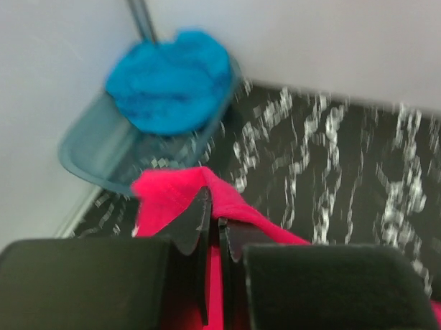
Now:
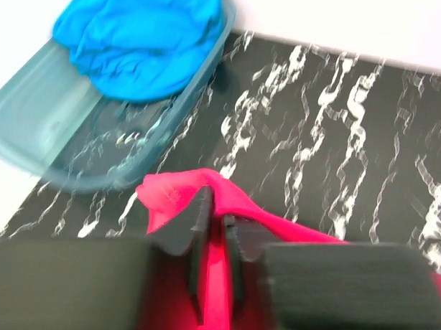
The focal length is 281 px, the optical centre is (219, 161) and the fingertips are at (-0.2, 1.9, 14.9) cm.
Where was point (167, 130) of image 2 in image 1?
[193, 155]
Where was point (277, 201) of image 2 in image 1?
[280, 203]
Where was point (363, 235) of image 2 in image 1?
[342, 224]
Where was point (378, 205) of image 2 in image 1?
[351, 200]
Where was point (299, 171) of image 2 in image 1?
[294, 181]
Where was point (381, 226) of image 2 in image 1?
[354, 215]
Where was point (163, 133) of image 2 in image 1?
[190, 158]
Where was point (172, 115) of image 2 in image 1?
[195, 144]
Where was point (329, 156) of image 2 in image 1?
[314, 169]
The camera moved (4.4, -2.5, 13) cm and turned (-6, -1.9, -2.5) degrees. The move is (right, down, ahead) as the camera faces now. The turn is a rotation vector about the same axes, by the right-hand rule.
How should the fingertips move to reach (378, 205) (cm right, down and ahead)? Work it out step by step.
Match in image 1: (351, 200)
Lens distortion: small
With the camera's turn undone = (351, 200) rotated by (6, 1.9, 2.5) degrees = (360, 177)
Parallax in y = 177 - 205 = -28 px
Pixels from centre = 177 - 161 = 16 px
Depth = (focal length * move down - pixels from centre * move ahead) / parallax = (281 * (-2.5) - 16 * 13) / (-28) = (-702.5 - 208) / (-28) = -910.5 / (-28) = 32.5 cm
Right of the camera: about 18.6 cm
Down from the camera: about 5.2 cm
Offset = (right, down, depth) - fingertips = (18.6, 5.2, 32.5) - (-0.2, 1.9, 14.9) = (18.8, 3.3, 17.6) cm
Would closing now pinch that exact spot? no
